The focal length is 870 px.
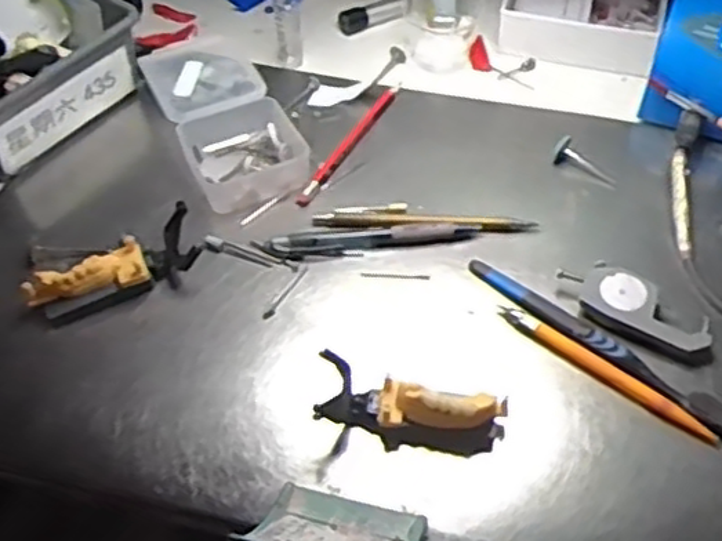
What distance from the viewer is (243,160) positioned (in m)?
0.59

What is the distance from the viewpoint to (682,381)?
480 mm

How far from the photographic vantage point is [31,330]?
0.52 meters

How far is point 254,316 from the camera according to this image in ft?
1.71

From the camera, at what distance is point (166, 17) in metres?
0.73

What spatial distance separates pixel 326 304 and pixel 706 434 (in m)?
0.23

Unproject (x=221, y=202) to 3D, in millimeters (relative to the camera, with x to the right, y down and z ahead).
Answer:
(-91, -45, 574)

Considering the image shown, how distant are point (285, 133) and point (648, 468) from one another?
32.5cm

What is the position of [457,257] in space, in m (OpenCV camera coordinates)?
(0.062, -0.008, 0.549)

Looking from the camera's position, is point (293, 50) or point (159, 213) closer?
point (159, 213)

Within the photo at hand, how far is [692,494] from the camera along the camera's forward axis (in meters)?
0.44

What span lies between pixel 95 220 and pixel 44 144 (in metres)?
0.06

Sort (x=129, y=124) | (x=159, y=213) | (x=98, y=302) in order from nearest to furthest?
(x=98, y=302) → (x=159, y=213) → (x=129, y=124)

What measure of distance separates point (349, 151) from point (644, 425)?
28.1 cm

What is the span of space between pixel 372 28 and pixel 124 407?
15.20 inches

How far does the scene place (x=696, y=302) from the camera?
530 mm

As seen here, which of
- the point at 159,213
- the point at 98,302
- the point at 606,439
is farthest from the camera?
the point at 159,213

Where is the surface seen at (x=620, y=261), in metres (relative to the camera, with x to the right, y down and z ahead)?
(0.167, -0.006, 0.549)

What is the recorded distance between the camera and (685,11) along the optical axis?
1.962ft

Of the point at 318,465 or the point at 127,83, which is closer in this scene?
the point at 318,465

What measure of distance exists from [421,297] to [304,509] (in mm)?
155

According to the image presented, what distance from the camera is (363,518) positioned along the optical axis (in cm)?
43.7

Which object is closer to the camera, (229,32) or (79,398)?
(79,398)
